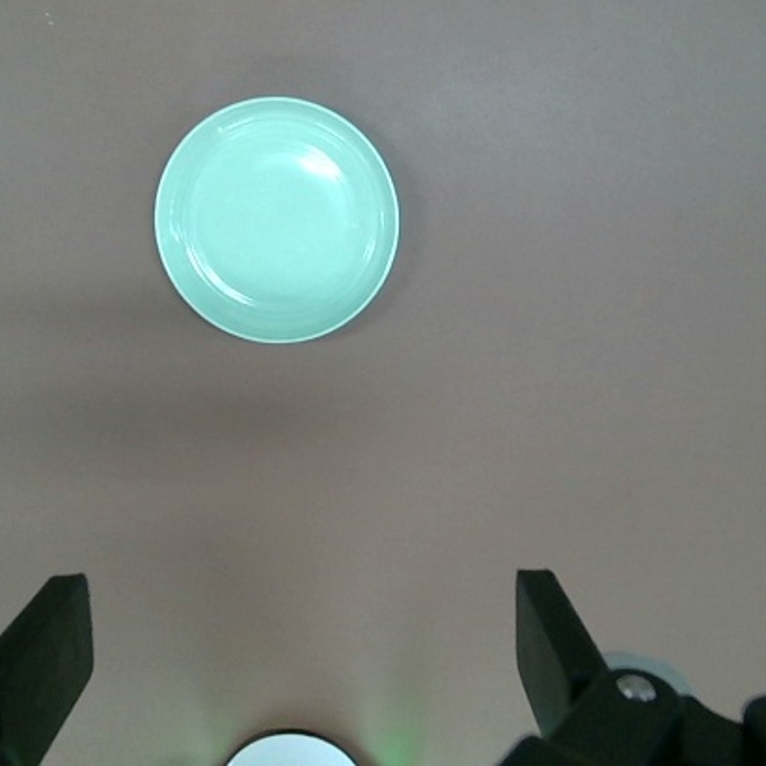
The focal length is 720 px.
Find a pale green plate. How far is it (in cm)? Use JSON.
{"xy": [278, 222], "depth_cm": 60.5}
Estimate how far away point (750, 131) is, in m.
0.590
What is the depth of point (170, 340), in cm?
62.8
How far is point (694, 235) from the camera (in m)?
0.606
